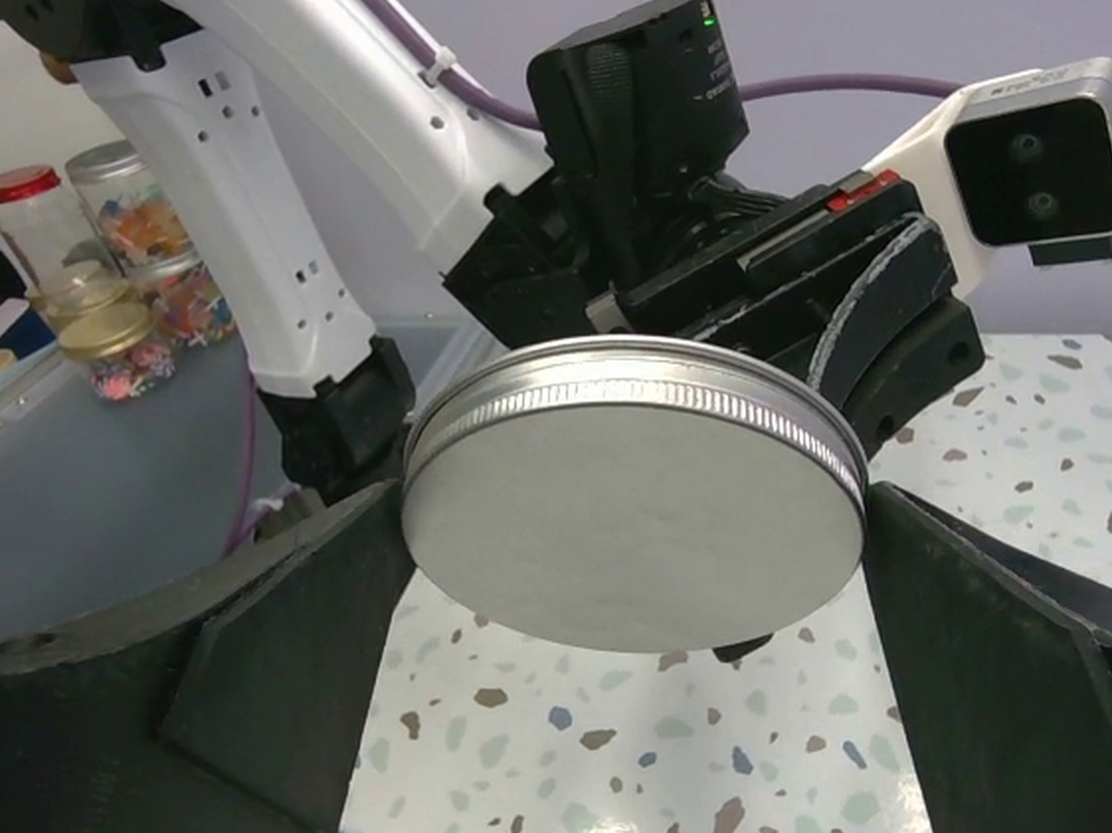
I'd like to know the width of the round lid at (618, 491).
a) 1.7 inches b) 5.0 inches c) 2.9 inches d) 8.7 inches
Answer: c) 2.9 inches
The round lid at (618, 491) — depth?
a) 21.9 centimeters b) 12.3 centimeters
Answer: b) 12.3 centimeters
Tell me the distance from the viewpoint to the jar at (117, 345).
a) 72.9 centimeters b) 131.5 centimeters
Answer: a) 72.9 centimeters
